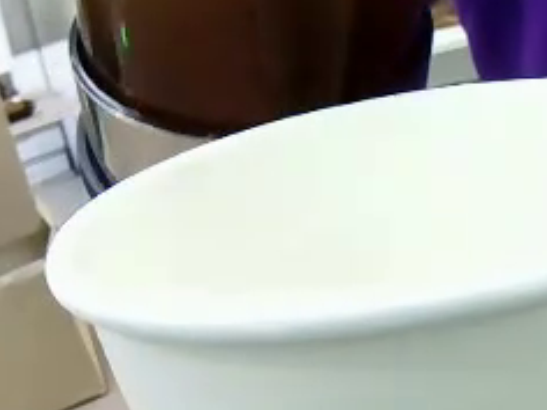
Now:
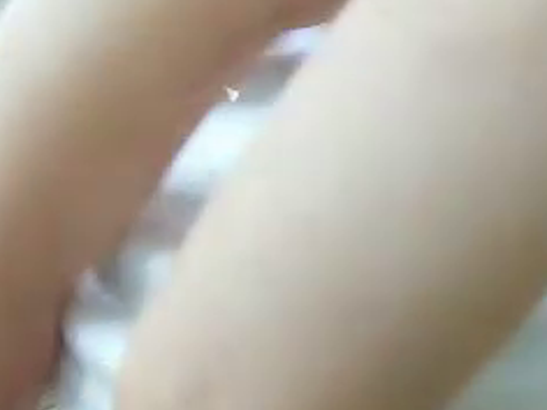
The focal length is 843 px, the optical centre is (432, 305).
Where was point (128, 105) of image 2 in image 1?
moved
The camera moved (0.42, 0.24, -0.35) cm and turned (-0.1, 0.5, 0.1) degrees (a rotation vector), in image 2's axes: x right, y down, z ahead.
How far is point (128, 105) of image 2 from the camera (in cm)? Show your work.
Match in image 1: it moved, so can't triangulate
Estimated depth ≈ 6.2 cm
